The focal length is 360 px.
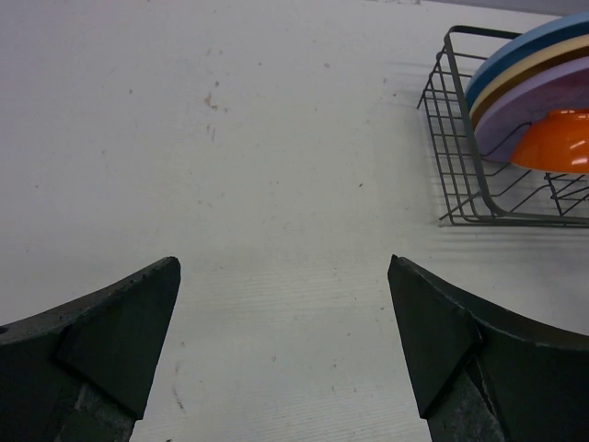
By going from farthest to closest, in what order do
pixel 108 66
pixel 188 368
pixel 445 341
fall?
pixel 108 66 → pixel 188 368 → pixel 445 341

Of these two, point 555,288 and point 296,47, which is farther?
point 296,47

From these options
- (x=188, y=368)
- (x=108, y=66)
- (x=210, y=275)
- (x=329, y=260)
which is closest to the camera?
(x=188, y=368)

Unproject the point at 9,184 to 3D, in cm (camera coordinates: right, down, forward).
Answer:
(-30.2, -4.1, 36.8)

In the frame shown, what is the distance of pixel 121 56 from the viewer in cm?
44.8

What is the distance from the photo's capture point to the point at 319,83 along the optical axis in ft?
1.63

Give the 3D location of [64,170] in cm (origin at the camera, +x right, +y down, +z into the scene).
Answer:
(-25.5, -5.8, 38.4)

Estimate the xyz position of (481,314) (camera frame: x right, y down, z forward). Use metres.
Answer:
(0.043, 0.022, 0.085)

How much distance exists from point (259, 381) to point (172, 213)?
0.651 feet

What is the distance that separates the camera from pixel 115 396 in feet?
0.32

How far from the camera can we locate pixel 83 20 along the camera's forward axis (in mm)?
456

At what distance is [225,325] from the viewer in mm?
363

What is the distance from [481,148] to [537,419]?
47.1cm

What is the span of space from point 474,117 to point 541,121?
71 mm

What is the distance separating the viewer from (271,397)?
34.7 cm

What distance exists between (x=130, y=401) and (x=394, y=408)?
1.075ft

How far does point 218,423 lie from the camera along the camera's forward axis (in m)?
0.33

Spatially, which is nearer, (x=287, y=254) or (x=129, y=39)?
(x=287, y=254)

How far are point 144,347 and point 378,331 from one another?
0.32 metres

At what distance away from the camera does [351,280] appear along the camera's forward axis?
1.332 ft

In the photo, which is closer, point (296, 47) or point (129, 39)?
point (129, 39)

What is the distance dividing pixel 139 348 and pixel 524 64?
0.44m

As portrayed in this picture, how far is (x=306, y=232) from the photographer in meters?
0.41
